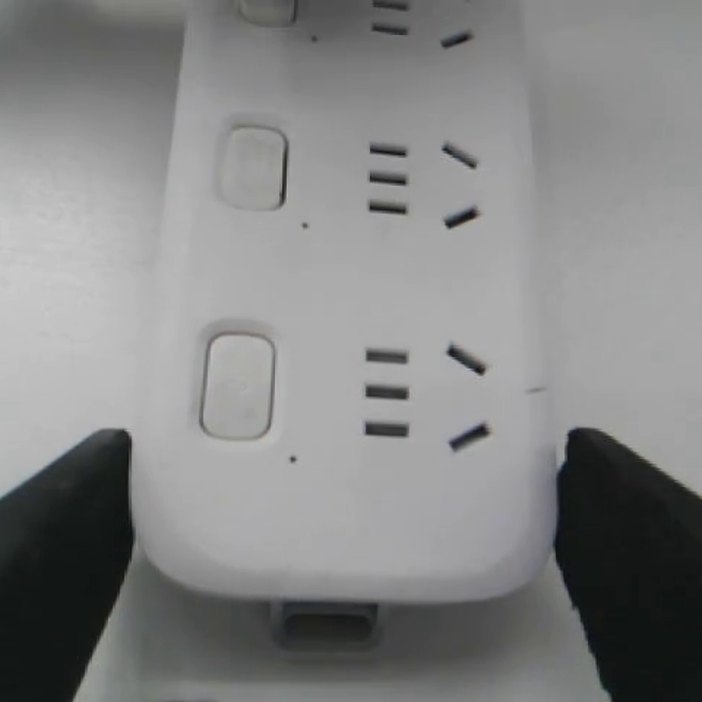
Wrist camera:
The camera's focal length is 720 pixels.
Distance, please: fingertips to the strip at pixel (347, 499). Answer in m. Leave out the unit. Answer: 0.010
